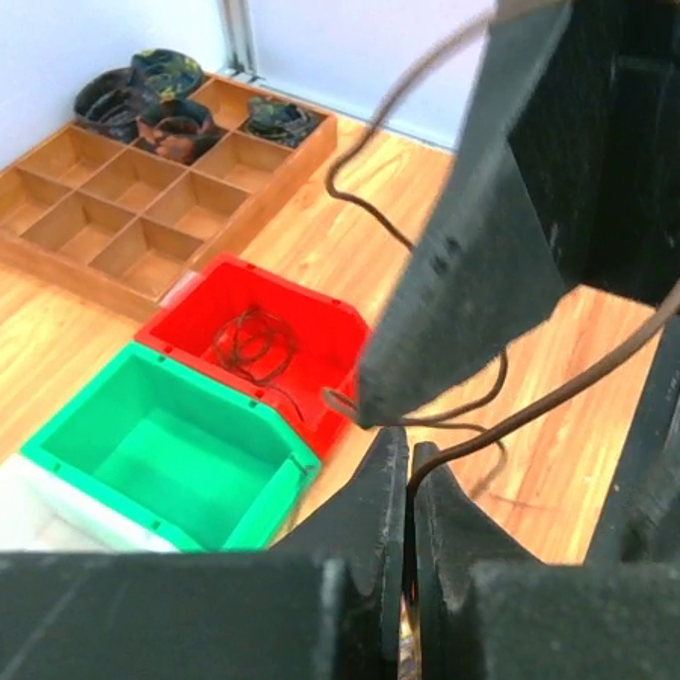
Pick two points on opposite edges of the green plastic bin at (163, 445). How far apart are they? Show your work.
Physical span ≈ 18.3 cm
Edges: (79, 393), (286, 514)
Span in pixels = √((286 − 79)² + (514 − 393)²) = 240 px
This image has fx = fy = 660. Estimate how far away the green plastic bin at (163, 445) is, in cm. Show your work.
Distance = focal length × physical span ÷ span in pixels = 660 × 18.3 ÷ 240 = 50.3 cm
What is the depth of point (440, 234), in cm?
10.1
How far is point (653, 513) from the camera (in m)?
0.073
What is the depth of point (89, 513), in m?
0.441
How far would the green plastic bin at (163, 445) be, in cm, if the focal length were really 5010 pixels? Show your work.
Distance = focal length × physical span ÷ span in pixels = 5010 × 18.3 ÷ 240 = 382.0 cm
